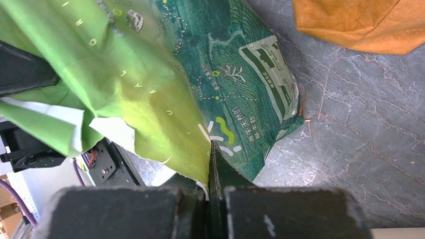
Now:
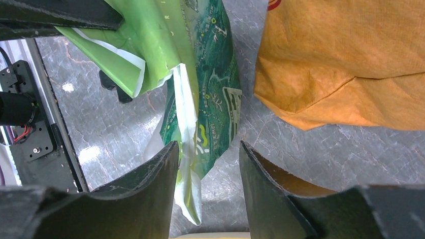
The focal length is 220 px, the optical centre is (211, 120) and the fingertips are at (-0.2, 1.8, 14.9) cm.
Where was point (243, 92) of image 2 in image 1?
[284, 36]
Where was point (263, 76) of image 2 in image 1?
out of view
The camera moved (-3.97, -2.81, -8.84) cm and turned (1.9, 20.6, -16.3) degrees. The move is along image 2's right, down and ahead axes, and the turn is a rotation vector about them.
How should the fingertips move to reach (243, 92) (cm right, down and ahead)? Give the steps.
In image 1: (284, 36)
Lens distortion: small
With the camera's turn undone = (284, 36) rotated by (-1.9, -20.6, 16.3) degrees = (221, 61)
Parallax in y = 61 − 92 = -31 px
Pixels from centre = 61 − 120 = -59 px
Depth = (focal length × move down − pixels from centre × move ahead) ÷ parallax = (220 × (-2.81) − (-59) × (-8.84)) ÷ (-31) = (-618.2 − 521.56) ÷ (-31) = -1139.76 ÷ (-31) = 36.8 cm
Right of the camera = (x − centre x) × depth ÷ focal length = (243 − 211) × 36.8 ÷ 220 = 5.4 cm
Down from the camera = (y − centre y) × depth ÷ focal length = (92 − 120) × 36.8 ÷ 220 = -4.7 cm
Offset = (right, down, depth) − fingertips = (5.4, -4.7, 36.8) − (-0.2, 1.8, 14.9) = (5.6, -6.5, 21.9) cm
Between the fingers? no
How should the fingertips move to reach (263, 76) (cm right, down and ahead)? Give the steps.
In image 1: out of view, so can't triangulate
Estimated depth ≈ 33.0 cm
Right of the camera = (x − centre x) × depth ÷ focal length = (263 − 211) × 33.0 ÷ 220 = 7.8 cm
Down from the camera = (y − centre y) × depth ÷ focal length = (76 − 120) × 33.0 ÷ 220 = -6.6 cm
Offset = (right, down, depth) − fingertips = (7.8, -6.6, 33.0) − (-0.2, 1.8, 14.9) = (8.0, -8.4, 18.1) cm
Between the fingers? no
